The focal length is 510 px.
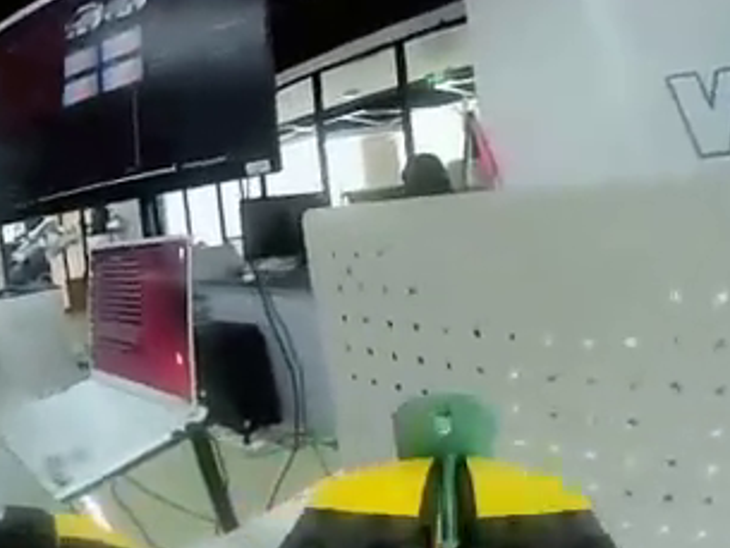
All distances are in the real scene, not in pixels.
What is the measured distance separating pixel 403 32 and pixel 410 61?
0.837 feet

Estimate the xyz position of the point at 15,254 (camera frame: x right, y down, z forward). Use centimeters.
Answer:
(-334.2, -7.9, 397.7)

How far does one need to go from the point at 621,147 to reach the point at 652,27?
71.0cm

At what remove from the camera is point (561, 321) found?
279 mm

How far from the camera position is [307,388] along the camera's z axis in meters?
2.664

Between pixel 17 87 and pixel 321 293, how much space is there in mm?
654

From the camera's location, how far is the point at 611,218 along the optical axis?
9.64 inches

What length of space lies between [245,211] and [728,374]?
2.811 m

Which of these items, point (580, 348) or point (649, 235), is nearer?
point (649, 235)

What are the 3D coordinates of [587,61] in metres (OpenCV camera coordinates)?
(1.146, -1.109, 2.295)

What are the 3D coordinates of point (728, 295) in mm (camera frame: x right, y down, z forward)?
(180, 15, 206)

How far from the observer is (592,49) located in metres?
2.257

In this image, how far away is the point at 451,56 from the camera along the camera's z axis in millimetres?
3680

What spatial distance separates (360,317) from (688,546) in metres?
0.296

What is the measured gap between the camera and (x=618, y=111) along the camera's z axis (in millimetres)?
2331

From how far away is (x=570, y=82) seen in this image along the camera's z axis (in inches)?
93.95

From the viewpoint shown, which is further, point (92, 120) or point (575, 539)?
point (92, 120)

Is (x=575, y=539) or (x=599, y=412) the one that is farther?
(x=599, y=412)

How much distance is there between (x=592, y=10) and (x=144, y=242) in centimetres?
254.5

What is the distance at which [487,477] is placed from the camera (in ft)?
0.317

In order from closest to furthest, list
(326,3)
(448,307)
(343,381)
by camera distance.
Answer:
1. (448,307)
2. (343,381)
3. (326,3)

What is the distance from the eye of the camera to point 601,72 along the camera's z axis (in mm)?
2257

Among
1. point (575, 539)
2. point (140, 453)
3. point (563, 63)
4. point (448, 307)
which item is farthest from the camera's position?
point (563, 63)
